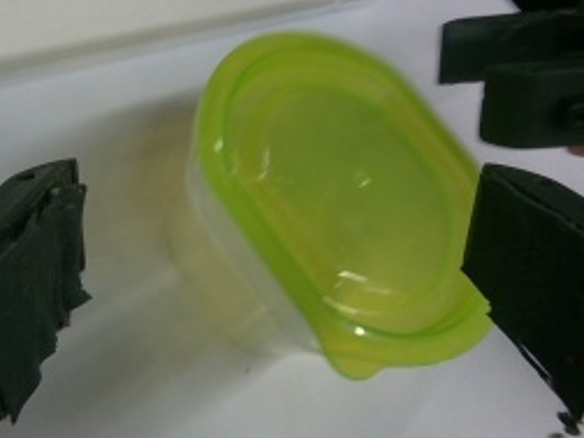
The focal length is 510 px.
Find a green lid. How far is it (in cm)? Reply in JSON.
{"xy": [339, 174], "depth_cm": 15.3}
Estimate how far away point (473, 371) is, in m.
0.21
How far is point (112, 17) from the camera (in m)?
0.20
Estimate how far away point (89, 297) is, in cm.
14.9
